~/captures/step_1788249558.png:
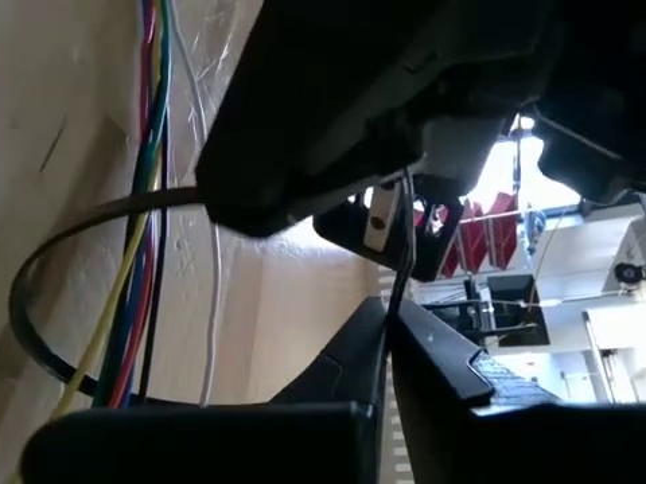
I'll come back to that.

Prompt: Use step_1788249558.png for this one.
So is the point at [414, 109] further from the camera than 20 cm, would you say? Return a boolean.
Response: false

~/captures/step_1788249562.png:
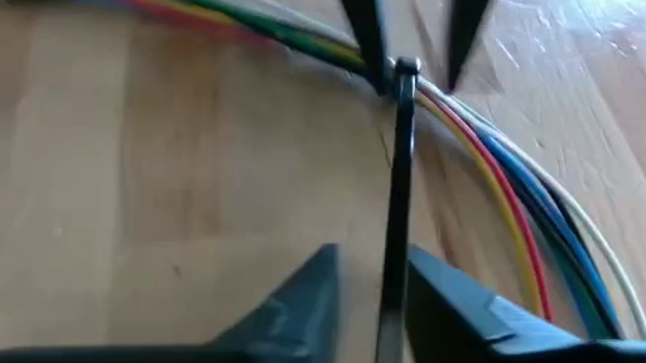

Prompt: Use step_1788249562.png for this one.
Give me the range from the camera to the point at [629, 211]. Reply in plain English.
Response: Its depth is about 14 cm.

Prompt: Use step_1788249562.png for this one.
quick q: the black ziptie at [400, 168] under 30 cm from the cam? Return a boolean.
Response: true

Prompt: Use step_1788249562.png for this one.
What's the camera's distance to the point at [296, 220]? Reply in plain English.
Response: The point at [296, 220] sits about 12 cm away.

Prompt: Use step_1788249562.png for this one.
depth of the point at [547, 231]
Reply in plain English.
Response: That's 12 cm.

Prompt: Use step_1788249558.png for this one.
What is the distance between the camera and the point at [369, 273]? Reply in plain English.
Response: Roughly 47 cm.

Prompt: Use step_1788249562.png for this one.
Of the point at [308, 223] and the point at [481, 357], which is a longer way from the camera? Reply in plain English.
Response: I think the point at [308, 223].

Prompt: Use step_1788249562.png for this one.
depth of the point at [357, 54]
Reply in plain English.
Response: It's roughly 14 cm from the lens.

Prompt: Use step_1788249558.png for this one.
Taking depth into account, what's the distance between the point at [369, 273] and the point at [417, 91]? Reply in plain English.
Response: My estimate is 39 cm.

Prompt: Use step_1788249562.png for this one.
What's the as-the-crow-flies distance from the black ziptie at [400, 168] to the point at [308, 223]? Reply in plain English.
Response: roughly 3 cm

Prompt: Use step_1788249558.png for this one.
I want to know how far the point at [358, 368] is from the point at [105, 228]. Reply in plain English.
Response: 11 cm

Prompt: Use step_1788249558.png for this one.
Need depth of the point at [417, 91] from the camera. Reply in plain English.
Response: About 9 cm.

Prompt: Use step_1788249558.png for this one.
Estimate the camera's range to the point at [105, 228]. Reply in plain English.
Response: Around 14 cm.

